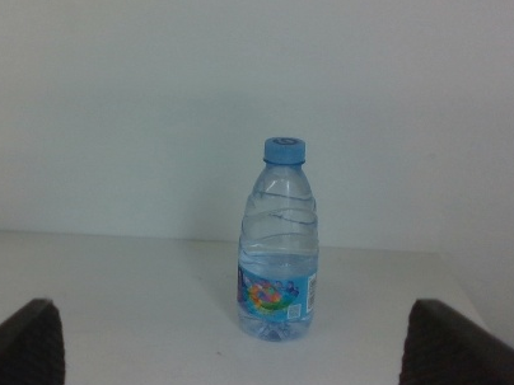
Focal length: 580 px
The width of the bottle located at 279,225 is 6.3cm.
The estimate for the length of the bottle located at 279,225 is 16.9cm.
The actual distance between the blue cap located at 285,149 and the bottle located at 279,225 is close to 6.2cm.
